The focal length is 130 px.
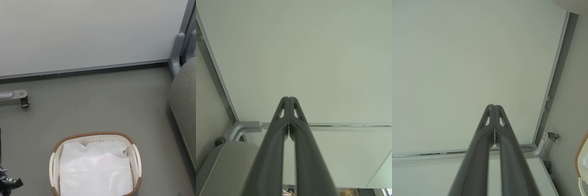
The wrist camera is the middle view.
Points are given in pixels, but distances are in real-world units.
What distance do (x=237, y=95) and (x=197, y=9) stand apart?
1.506ft

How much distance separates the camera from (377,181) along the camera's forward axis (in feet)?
4.610

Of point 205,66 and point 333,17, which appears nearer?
point 333,17

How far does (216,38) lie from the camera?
0.582 meters

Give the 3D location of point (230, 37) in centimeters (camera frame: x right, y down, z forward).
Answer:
(-29.2, -28.0, 57.9)

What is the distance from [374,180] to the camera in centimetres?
138.7

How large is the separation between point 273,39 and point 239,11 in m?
0.176

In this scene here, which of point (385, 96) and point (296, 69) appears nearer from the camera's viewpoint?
point (296, 69)

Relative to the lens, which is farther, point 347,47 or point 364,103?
point 364,103

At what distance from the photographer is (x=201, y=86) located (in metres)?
0.658

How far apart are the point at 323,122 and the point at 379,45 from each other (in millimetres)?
538

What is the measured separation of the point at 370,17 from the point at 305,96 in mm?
466

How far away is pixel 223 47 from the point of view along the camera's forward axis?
1.992ft

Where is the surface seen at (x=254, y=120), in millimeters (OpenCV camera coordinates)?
(-278, 159, 920)

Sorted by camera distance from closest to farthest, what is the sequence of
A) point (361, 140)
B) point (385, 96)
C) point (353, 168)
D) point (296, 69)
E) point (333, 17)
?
point (333, 17), point (296, 69), point (385, 96), point (361, 140), point (353, 168)

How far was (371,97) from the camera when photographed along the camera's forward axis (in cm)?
77.3

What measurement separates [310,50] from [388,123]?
28.27 inches

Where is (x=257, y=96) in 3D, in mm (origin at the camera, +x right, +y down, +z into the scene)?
(-216, -8, 788)

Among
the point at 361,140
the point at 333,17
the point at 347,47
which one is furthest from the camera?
the point at 361,140

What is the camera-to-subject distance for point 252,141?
1075mm

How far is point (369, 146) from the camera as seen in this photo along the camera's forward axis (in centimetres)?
104.2

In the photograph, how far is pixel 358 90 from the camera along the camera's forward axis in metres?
0.744

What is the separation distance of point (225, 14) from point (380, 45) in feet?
2.242
